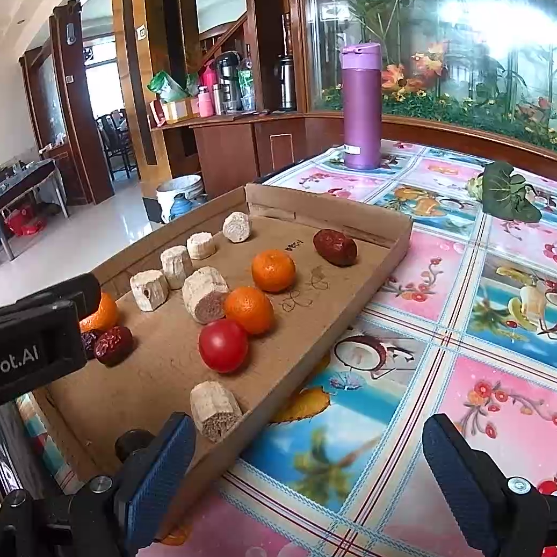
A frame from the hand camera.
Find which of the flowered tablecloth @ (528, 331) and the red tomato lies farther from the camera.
Farther: the flowered tablecloth
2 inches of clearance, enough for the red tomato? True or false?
True.
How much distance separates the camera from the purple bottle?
Somewhere near 16.9 inches.
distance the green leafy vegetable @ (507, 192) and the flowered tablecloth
I'd say 9.6 inches.
